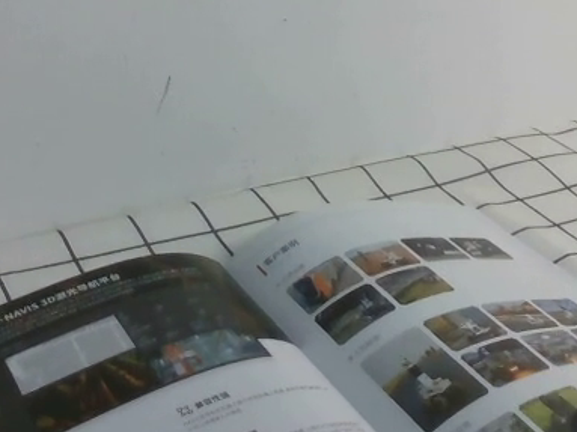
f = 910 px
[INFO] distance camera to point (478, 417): 18 in.
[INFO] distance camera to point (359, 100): 28 in.
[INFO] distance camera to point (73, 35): 22 in.
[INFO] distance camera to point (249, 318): 21 in.
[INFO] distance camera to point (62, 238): 24 in.
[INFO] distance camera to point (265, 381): 19 in.
